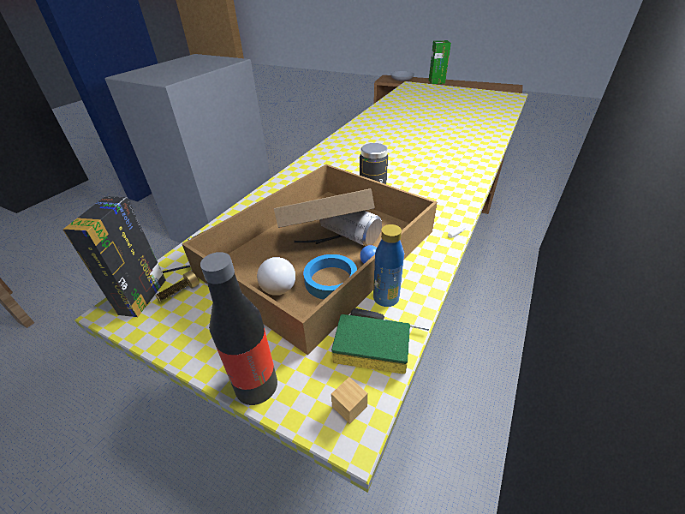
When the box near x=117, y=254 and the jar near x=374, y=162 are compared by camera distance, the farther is the jar.
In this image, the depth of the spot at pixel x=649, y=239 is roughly 570 mm.
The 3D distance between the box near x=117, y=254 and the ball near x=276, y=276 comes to 244 mm.
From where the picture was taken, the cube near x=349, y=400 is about 453 mm away.
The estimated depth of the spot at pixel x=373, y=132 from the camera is 1233 mm.
